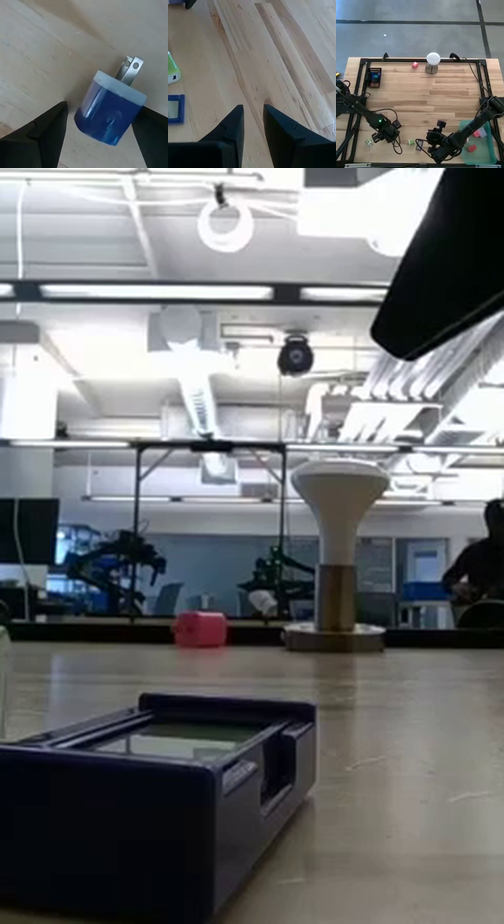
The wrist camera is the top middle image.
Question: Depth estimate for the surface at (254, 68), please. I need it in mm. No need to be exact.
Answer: 256 mm

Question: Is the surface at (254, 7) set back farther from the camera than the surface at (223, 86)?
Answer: Yes

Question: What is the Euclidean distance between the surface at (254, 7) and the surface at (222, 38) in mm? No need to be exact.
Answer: 118 mm

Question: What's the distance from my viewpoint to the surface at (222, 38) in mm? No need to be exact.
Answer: 257 mm

